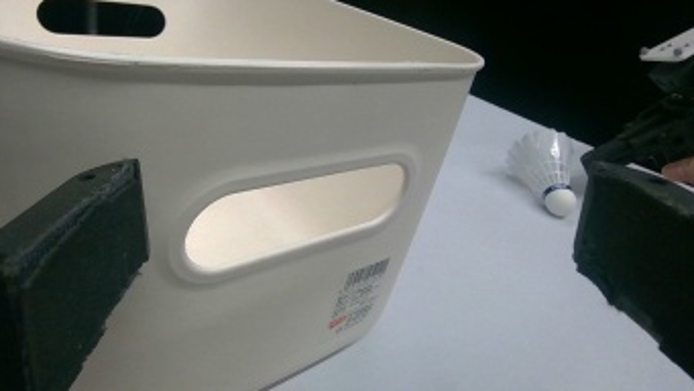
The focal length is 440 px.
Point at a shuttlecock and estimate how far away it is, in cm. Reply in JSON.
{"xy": [542, 170], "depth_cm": 42.2}
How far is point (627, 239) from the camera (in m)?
0.072
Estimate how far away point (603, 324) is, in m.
0.282
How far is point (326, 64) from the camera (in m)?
0.122
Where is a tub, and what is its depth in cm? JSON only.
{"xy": [196, 106], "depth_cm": 10.5}
